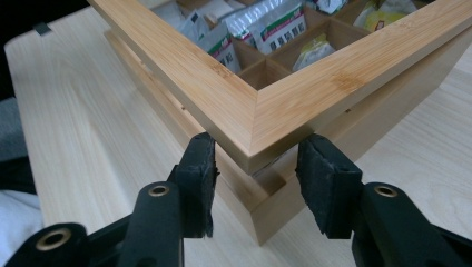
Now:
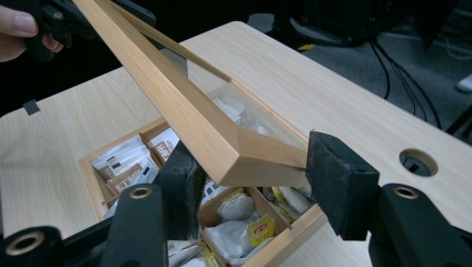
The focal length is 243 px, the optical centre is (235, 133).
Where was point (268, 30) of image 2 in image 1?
out of view
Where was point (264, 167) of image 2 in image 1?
on the gripper
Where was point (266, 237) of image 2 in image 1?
hidden
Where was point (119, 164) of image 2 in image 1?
hidden
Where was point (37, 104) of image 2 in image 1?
[48, 25]
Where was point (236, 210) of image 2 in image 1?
hidden
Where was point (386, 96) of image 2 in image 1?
hidden
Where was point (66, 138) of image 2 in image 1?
[84, 51]
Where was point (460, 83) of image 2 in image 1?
out of view
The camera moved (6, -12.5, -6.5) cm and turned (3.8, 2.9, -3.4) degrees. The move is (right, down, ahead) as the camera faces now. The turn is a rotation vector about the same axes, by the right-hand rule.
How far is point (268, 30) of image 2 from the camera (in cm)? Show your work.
Match in image 1: out of view, so can't triangulate
Estimated depth ≈ 172.7 cm
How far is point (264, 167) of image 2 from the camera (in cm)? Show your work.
Match in image 1: it moves with the camera, so can't triangulate
Estimated depth ≈ 8.1 cm
